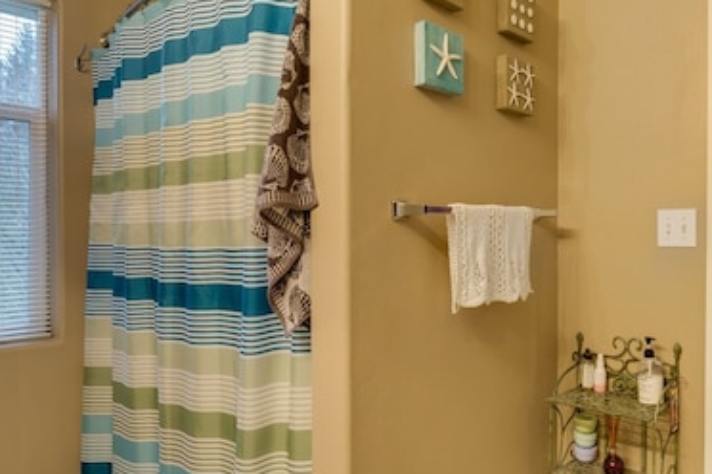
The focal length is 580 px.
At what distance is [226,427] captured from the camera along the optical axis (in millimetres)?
1828

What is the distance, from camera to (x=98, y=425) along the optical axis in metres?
2.45

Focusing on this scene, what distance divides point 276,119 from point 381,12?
1.19ft

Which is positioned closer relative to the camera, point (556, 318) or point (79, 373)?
point (556, 318)

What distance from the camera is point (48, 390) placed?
2.53 m

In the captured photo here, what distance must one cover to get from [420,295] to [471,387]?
1.15 ft

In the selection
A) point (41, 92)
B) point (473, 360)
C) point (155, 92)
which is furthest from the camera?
point (41, 92)

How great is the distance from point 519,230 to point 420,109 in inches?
17.8

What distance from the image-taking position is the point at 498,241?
5.15 ft

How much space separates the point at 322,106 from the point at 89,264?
1.52m

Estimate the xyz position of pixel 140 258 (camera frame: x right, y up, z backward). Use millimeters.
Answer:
(-729, -77, -2178)

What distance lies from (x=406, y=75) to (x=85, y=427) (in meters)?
1.93

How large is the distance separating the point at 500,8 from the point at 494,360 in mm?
1047

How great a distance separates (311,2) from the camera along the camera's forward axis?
4.79 ft

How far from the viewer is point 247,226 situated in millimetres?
1706

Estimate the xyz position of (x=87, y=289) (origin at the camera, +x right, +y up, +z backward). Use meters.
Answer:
(-1.05, -0.21, -2.54)

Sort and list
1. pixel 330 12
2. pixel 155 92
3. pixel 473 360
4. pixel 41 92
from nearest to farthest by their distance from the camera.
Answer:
1. pixel 330 12
2. pixel 473 360
3. pixel 155 92
4. pixel 41 92

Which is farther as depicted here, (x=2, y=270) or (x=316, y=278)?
(x=2, y=270)

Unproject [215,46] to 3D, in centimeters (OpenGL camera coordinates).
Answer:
(-40, 56, -181)

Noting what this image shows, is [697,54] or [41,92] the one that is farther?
[41,92]

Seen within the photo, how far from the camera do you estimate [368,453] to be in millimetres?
1387

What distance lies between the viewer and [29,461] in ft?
8.15

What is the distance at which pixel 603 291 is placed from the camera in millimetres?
1828
